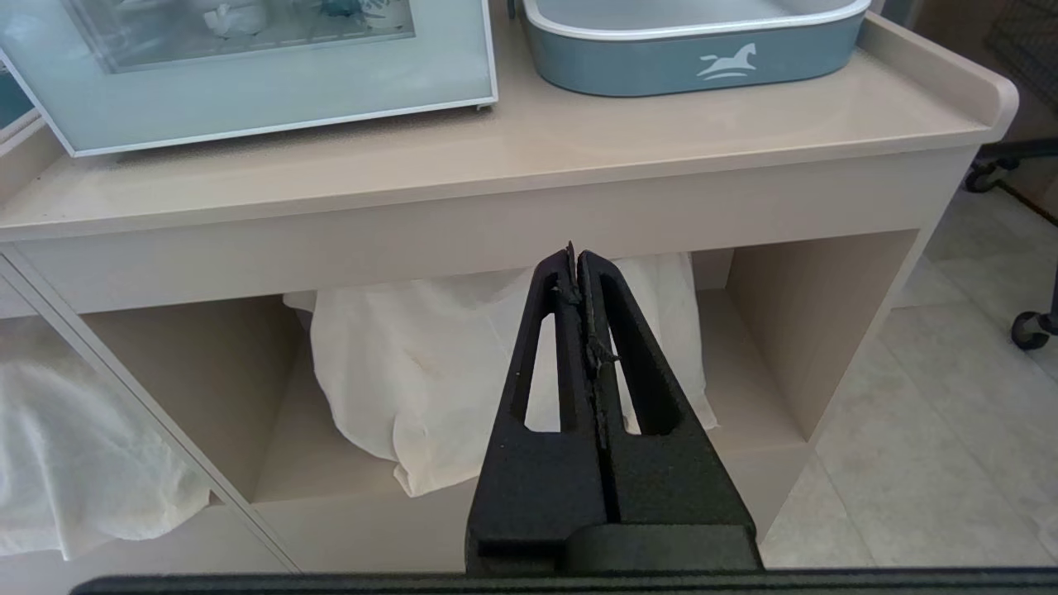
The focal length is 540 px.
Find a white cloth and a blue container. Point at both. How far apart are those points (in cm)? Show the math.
White cloth: at (101, 486), depth: about 74.5 cm
Blue container: at (618, 48), depth: about 48.5 cm
Difference in the image plane: about 83.8 cm
Depth difference = 74.5 - 48.5 = 26.0 cm
Total distance = sqrt(difference in the image plane^2 + depth difference^2) = sqrt(83.8^2 + 26.0^2) = 87.7 cm
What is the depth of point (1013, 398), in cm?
124.6
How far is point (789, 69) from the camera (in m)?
0.508
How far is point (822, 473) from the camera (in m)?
1.139
